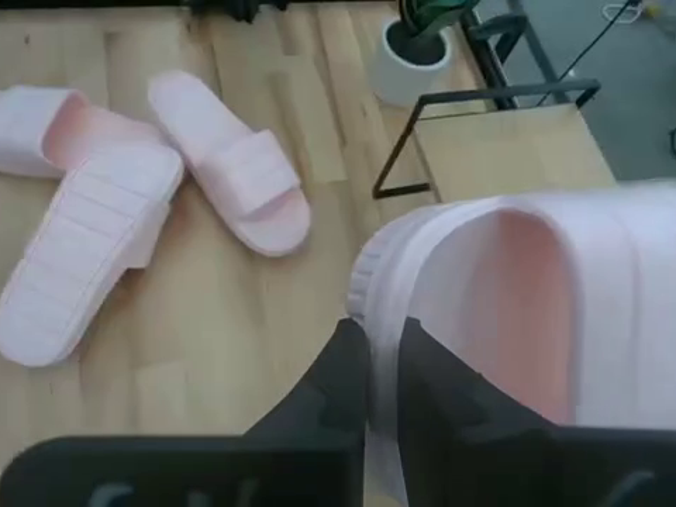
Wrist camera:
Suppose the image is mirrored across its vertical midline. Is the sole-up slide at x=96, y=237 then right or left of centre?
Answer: right
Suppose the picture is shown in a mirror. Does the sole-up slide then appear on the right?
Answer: yes
